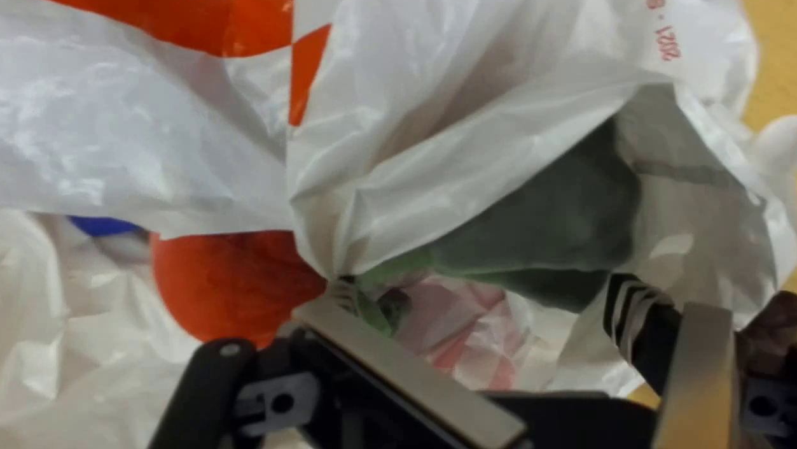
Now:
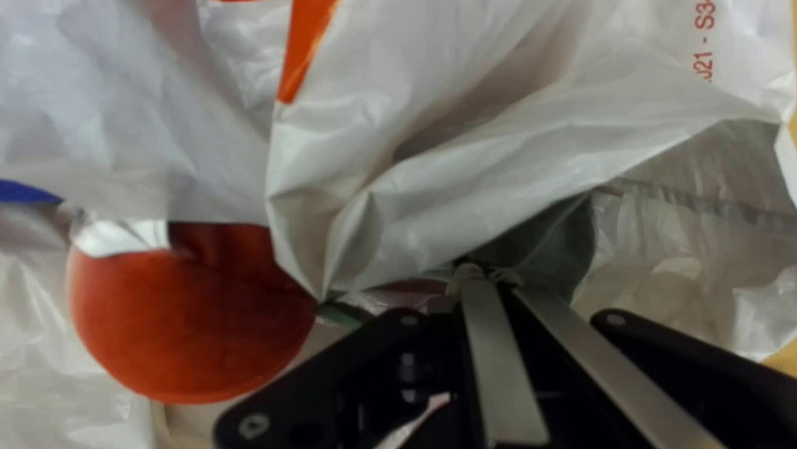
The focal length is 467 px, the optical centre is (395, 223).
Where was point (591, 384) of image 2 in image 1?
on the gripper
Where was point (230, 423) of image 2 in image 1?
on the gripper
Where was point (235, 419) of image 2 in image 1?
on the gripper
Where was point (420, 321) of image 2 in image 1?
on the gripper
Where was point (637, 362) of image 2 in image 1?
on the gripper
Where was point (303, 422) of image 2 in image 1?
on the gripper
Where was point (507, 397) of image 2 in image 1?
on the gripper
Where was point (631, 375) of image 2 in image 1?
on the gripper
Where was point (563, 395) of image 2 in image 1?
on the gripper
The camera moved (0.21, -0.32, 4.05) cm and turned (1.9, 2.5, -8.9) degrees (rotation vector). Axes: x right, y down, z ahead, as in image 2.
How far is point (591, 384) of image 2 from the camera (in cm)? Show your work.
Match in image 1: it moves with the camera, so can't triangulate
Depth ≈ 9.1 cm
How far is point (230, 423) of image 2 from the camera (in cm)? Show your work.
Match in image 1: it moves with the camera, so can't triangulate
Depth ≈ 8.2 cm
